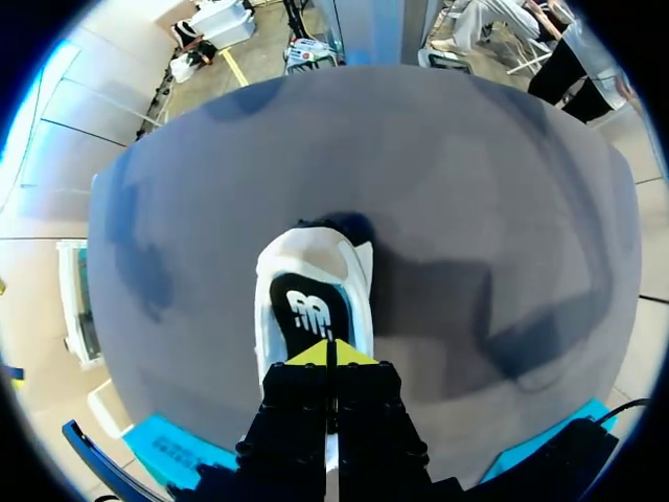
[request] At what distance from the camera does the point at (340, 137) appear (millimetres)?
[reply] 229
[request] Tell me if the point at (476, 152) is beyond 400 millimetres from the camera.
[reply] no
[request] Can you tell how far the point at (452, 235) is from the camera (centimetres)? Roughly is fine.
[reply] 21
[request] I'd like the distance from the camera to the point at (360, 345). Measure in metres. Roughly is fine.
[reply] 0.14
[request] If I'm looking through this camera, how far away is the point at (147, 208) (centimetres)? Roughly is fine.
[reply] 28
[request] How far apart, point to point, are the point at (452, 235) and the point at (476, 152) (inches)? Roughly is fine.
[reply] 4
